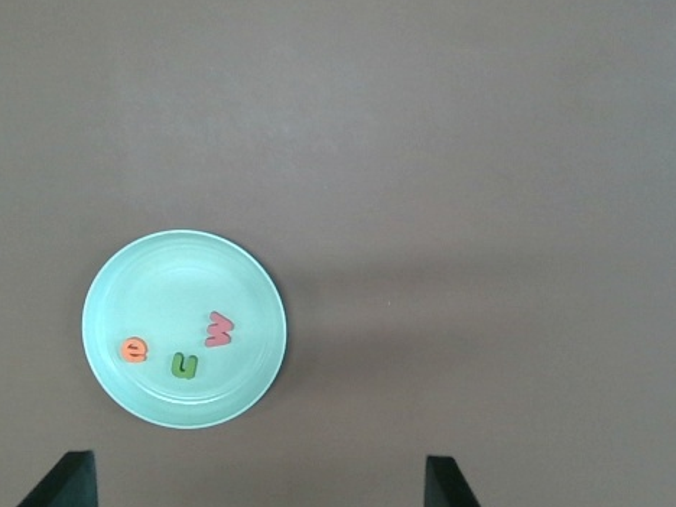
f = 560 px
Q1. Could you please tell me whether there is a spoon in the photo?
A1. No, there isn't a spoon.

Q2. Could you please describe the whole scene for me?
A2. A round, light turquoise plate sits on a plain greyish-brown surface, holding three small letter shapes in orange, green and pinkish red. The rest of the surface is mostly empty, and two dark gripper fingers show at the bottom edge of the view.

Q3. How far back from the lens is the green plate at (x=117, y=293) in inches? Answer in JSON.
A3. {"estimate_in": 21.4}

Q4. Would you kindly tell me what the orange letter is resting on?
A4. The orange letter is on a light turquoise plate.

